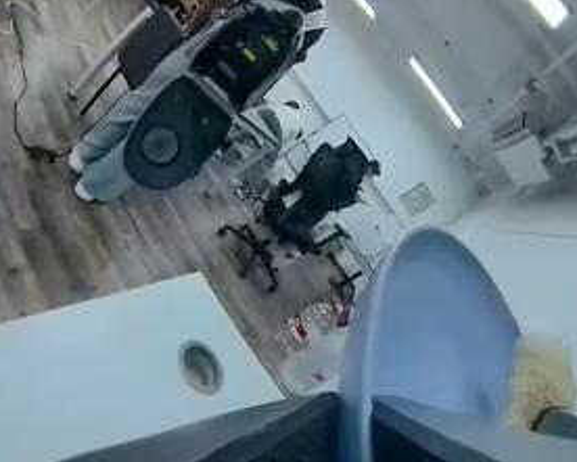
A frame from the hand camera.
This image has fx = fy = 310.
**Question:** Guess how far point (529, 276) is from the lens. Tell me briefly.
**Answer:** Roughly 1.67 metres from the viewpoint.

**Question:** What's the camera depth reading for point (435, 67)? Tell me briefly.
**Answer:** Maybe 4.28 metres.

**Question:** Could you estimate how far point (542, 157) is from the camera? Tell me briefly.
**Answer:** 2.52 metres.

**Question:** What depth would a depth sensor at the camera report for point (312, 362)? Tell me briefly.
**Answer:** Estimated at 1.85 metres.

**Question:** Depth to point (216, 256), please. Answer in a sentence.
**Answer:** The camera is 2.23 metres from point (216, 256).

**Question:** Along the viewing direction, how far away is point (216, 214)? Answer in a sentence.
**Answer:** Point (216, 214) sits about 2.64 metres away.

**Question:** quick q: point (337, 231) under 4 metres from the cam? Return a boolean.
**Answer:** true

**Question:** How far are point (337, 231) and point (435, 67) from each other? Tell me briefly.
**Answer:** Looks like 3.70 metres.

